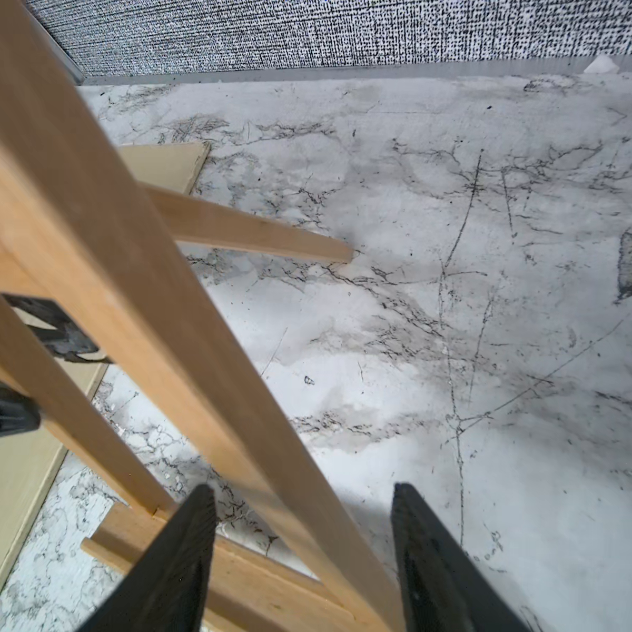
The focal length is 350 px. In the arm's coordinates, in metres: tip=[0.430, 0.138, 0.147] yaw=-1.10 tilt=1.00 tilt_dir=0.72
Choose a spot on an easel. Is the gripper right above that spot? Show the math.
Easel: pixel (48, 218)
Where the gripper would land: (314, 508)
Gap right in the image ≈ -0.010 m
Gap up in the image ≈ 0.033 m
Image right, in the arm's axes = (cos(yaw), sin(yaw)) = (cos(-1.10), sin(-1.10)) = (0.454, -0.891)
Image up, in the arm's axes = (-sin(yaw), cos(yaw)) = (0.891, 0.454)
Move = gap right · image right + gap up · image up = -0.010 · (0.454, -0.891) + 0.033 · (0.891, 0.454) = (0.025, 0.024) m
Target = tip + move = (0.430, 0.138) + (0.025, 0.024) = (0.455, 0.162) m
Distance to move = √(0.025² + 0.024²) = 0.035 m
Lined up (within 0.02 m)? 0.035 ≥ 0.02, so no
